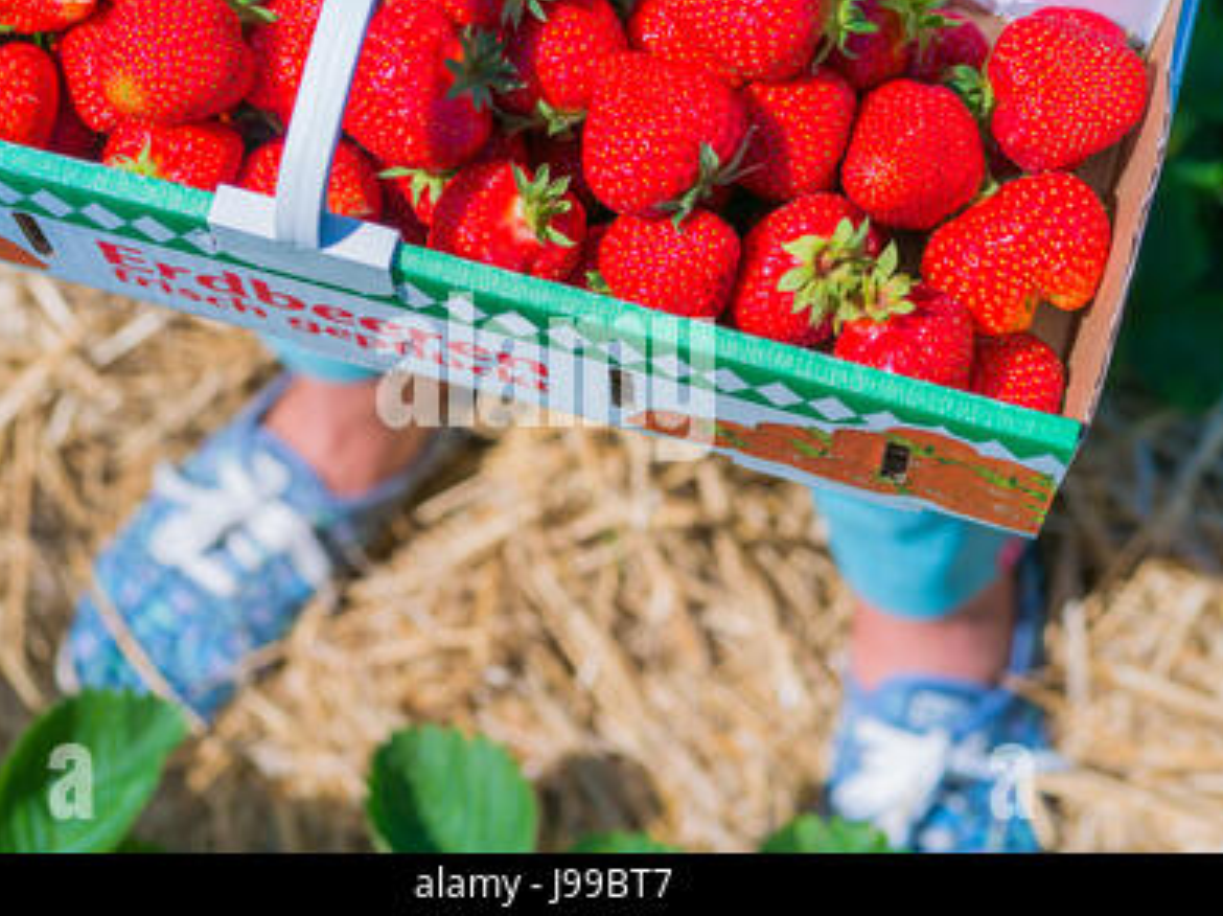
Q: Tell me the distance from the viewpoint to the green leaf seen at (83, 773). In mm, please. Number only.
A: 652
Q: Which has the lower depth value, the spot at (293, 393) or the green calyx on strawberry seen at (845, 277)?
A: green calyx on strawberry seen at (845, 277)
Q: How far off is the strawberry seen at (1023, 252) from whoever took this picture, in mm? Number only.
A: 581
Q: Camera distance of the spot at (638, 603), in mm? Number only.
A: 819
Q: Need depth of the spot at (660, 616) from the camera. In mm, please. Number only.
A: 814
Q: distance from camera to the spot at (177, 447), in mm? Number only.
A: 853
